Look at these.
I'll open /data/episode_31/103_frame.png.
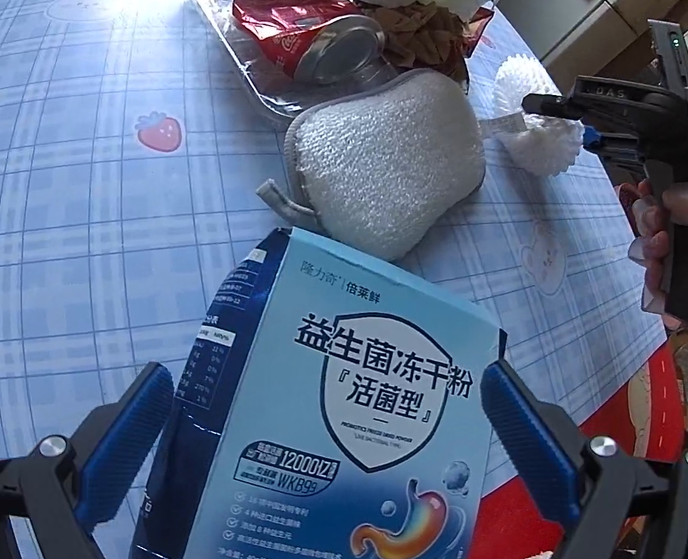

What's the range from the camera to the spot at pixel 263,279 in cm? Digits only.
14.2
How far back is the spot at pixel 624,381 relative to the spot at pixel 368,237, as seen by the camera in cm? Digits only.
10.0
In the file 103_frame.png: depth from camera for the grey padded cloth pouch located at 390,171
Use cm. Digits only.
18.9
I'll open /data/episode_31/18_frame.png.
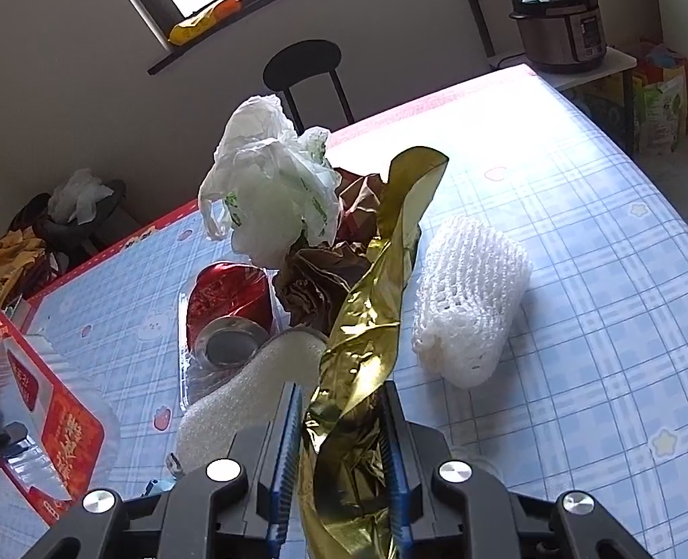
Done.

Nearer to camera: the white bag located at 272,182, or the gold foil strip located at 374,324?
gold foil strip
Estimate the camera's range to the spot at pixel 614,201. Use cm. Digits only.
29.4
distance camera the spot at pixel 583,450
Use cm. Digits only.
19.7
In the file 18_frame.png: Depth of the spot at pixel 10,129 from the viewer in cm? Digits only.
110.3
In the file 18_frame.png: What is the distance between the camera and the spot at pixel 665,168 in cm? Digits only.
113.0
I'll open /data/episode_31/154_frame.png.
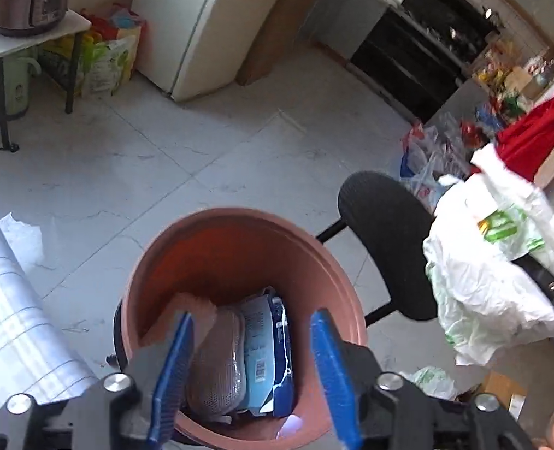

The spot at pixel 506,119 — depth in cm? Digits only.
187.7
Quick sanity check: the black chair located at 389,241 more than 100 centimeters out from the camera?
No.
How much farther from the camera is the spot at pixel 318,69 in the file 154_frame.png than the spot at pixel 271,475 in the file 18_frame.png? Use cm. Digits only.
246.5
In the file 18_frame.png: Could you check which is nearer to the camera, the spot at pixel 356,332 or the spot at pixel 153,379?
spot at pixel 356,332
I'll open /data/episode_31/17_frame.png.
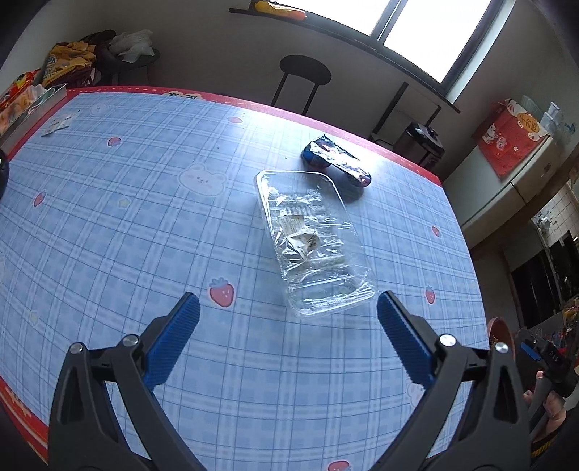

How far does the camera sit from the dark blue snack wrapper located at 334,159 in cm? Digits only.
35.1
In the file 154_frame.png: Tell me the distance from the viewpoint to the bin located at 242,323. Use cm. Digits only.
45.3
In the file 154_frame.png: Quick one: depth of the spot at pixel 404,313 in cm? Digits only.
46.0
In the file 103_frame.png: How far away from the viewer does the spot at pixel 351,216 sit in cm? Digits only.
17.6
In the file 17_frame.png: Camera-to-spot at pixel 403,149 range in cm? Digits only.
110.5
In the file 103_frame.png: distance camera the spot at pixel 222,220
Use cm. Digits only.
17.7
